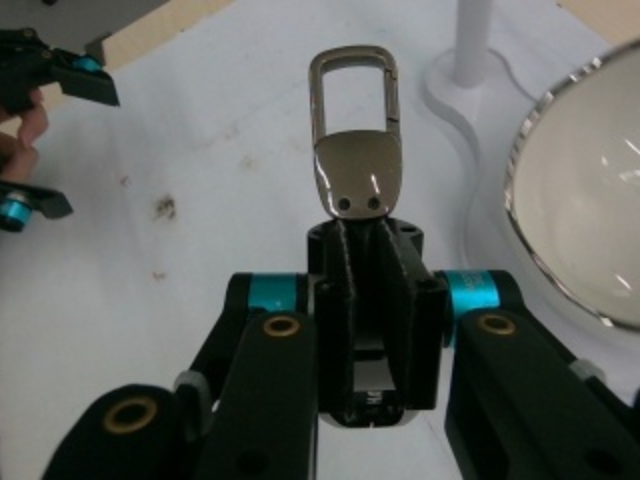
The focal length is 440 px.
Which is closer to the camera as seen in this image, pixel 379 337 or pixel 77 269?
pixel 379 337

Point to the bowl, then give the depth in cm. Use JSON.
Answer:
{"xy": [631, 189], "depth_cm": 24.1}

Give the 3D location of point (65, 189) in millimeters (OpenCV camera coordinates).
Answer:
(-222, -44, 374)

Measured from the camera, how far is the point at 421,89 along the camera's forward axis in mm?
327

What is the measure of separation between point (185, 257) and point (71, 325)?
0.325 ft

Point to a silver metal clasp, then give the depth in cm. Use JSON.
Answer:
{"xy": [353, 151], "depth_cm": 12.4}

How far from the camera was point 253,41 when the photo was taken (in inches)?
15.38

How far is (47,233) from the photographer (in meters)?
0.359

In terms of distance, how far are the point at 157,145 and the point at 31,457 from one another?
0.246 metres

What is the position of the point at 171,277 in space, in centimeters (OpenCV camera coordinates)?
(-10.8, 2.7, 31.3)

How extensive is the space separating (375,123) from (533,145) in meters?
0.136

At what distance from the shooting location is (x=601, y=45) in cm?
30.1

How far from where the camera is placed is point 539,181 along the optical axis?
22.9cm

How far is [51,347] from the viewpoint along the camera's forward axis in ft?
1.031

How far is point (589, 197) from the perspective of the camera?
247mm

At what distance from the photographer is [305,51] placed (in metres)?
0.370

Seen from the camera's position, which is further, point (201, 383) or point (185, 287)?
point (185, 287)

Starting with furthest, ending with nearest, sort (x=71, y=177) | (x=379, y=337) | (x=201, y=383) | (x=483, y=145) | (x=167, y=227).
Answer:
(x=71, y=177) → (x=167, y=227) → (x=483, y=145) → (x=379, y=337) → (x=201, y=383)

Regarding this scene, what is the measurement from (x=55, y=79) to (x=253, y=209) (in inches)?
6.33
